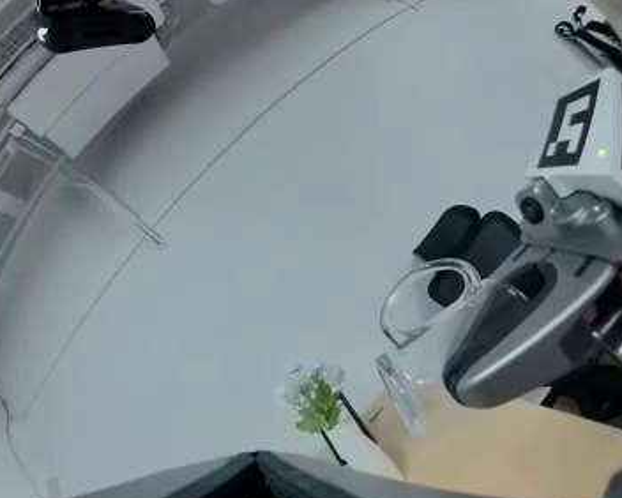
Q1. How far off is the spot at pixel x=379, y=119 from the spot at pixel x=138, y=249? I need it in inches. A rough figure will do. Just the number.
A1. 56

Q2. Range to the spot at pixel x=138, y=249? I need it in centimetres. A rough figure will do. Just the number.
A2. 122

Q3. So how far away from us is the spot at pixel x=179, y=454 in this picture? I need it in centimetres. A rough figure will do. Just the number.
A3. 91

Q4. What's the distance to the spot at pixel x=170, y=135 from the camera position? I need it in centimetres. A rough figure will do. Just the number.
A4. 144

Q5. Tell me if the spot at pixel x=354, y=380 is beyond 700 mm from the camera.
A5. yes

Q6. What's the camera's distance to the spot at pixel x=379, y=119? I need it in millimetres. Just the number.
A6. 1453

